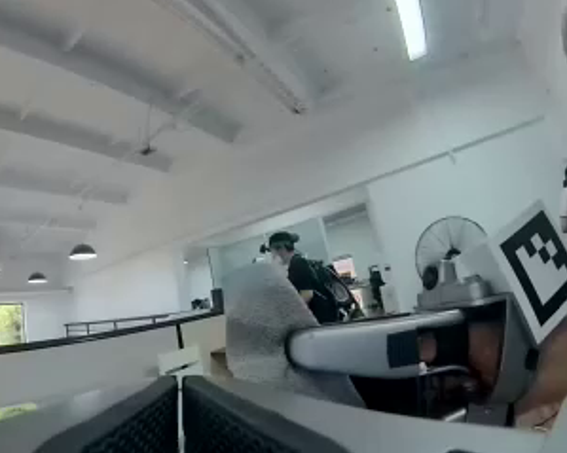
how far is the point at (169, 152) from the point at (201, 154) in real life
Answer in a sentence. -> I get 0.58 m.
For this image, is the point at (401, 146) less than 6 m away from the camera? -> yes
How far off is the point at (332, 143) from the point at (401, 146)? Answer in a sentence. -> My estimate is 0.88 m.
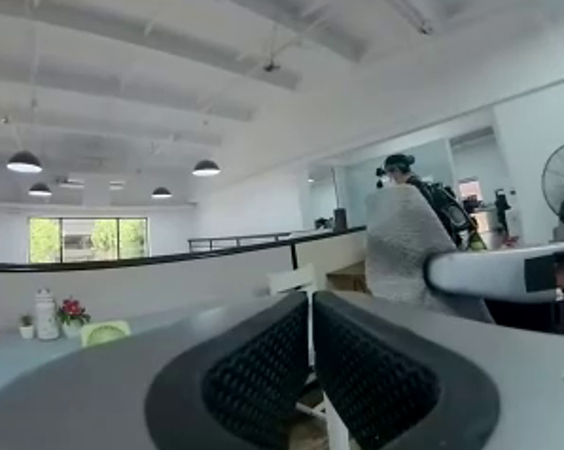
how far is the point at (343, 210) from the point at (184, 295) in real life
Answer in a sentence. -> I get 3.54 m.
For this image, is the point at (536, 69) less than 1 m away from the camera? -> no
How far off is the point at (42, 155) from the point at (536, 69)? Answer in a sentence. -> My estimate is 8.41 m.
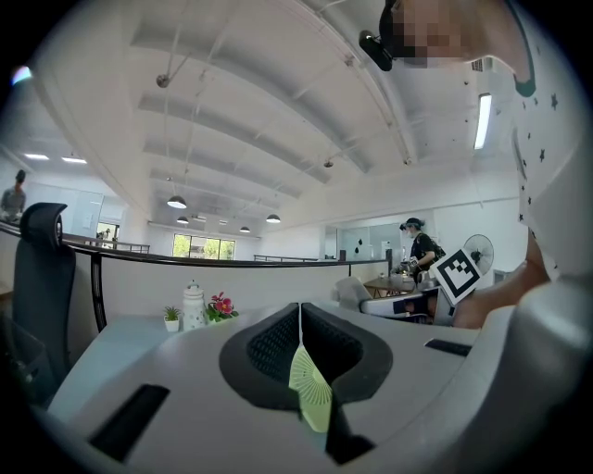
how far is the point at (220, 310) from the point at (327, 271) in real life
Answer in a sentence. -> I get 0.90 m.
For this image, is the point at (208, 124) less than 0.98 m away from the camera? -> no
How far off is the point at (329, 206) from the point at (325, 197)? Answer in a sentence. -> My estimate is 0.40 m.
